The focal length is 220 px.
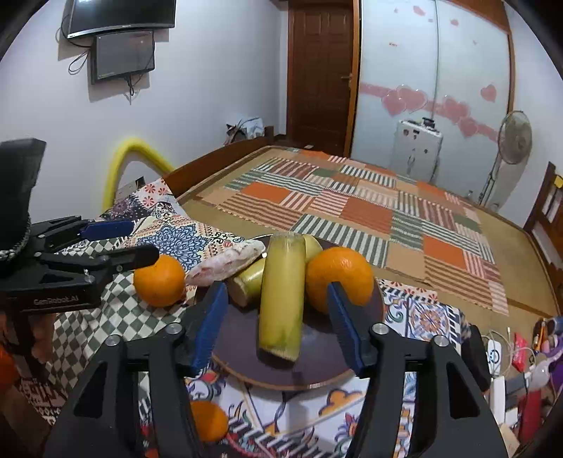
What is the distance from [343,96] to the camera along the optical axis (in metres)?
2.019

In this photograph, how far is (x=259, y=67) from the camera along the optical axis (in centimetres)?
180.9

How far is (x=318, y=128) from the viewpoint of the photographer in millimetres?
2395

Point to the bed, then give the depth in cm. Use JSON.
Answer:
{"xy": [369, 208], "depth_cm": 74.0}

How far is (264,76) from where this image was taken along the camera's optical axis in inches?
76.36

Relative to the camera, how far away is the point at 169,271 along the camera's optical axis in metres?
0.208

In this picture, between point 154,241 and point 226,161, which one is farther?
point 226,161

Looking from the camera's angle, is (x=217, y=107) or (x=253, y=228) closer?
(x=253, y=228)

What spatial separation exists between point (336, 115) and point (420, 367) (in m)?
2.656

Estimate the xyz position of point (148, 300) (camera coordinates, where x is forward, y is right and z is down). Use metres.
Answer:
(0.197, -0.135, 0.071)

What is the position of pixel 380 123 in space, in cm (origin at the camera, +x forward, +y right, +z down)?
(157.4, 92.8, -97.4)

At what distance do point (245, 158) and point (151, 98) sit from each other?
76.3 centimetres

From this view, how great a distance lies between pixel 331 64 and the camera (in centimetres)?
184.9

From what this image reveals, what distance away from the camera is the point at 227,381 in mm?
158

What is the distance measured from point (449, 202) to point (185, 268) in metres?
1.156

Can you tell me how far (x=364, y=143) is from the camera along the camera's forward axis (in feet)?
5.769

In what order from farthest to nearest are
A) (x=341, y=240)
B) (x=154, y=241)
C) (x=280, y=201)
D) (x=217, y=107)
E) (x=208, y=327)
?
(x=217, y=107) → (x=280, y=201) → (x=341, y=240) → (x=154, y=241) → (x=208, y=327)

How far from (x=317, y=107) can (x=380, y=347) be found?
272.4 centimetres

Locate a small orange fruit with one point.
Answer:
(208, 421)
